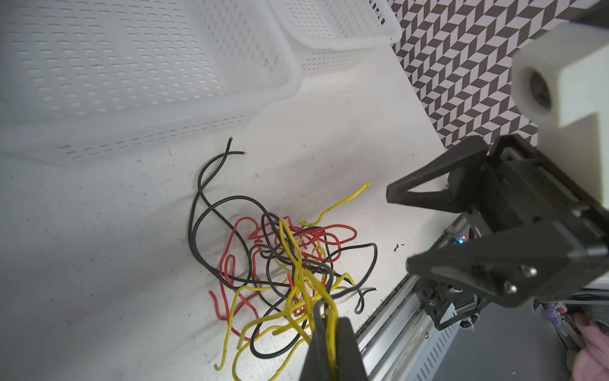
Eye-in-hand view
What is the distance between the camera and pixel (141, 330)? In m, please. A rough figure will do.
Somewhere near 0.20 meters.
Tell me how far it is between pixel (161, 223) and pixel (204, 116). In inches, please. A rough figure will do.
About 5 inches, straight-line.
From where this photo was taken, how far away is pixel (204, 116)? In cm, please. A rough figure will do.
I'd say 19 centimeters.
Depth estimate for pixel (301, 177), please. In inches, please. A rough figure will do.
Pixel (301, 177) sits about 13 inches away.
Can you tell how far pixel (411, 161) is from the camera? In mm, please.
It's 492 millimeters away.
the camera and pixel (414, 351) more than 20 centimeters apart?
Yes
